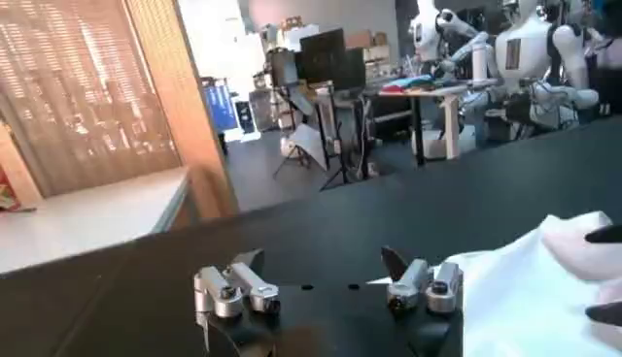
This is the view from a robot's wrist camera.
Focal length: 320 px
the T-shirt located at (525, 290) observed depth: 11.2 inches.
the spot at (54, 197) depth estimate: 44.0 inches.
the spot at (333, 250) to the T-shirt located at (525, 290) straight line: 9.0 inches.
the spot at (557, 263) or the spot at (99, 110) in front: The spot at (557, 263).
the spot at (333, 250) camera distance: 17.6 inches.
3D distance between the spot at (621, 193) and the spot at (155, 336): 24.9 inches.
